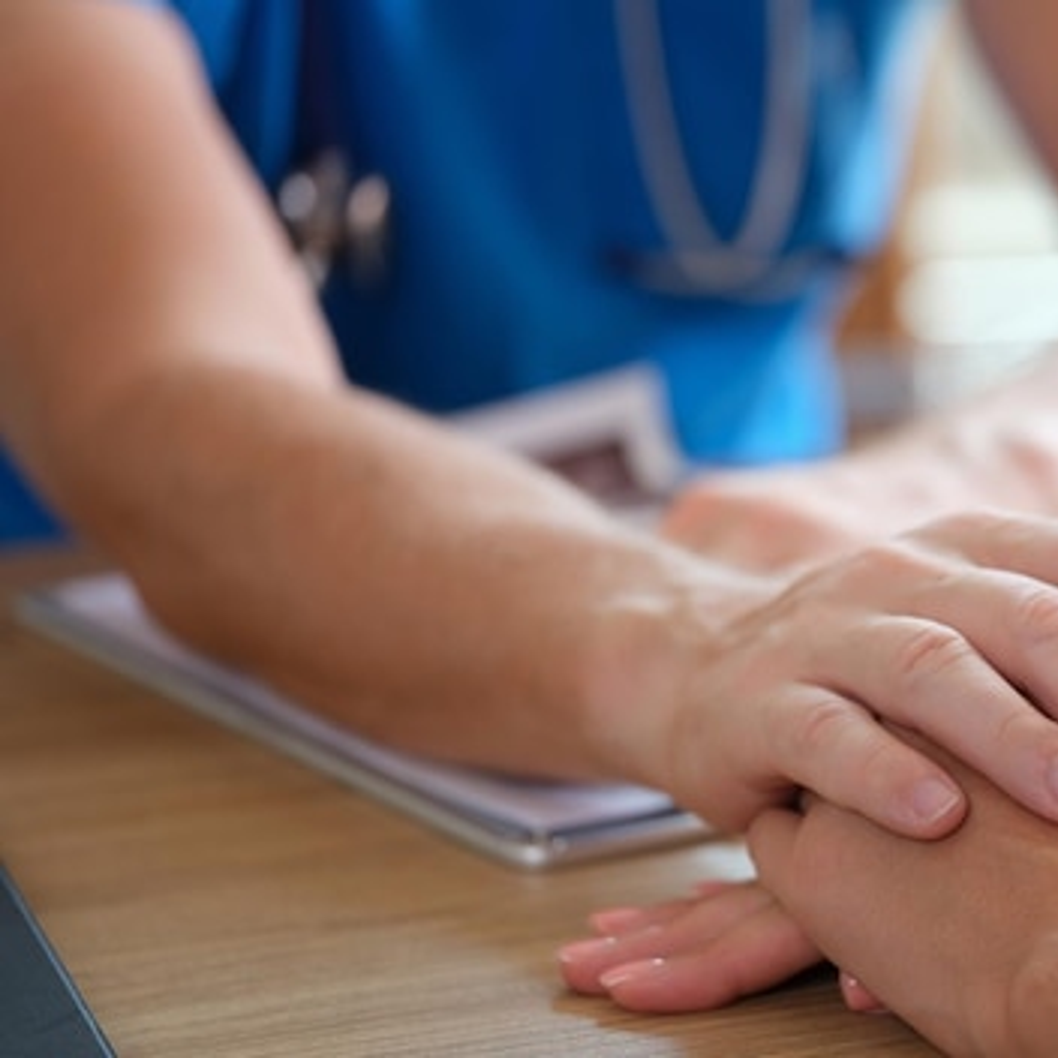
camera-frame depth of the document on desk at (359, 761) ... 1.44 m.
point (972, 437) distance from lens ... 1.72 m.
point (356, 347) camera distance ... 2.05 m.
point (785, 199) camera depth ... 2.06 m.
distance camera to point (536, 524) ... 1.46 m.
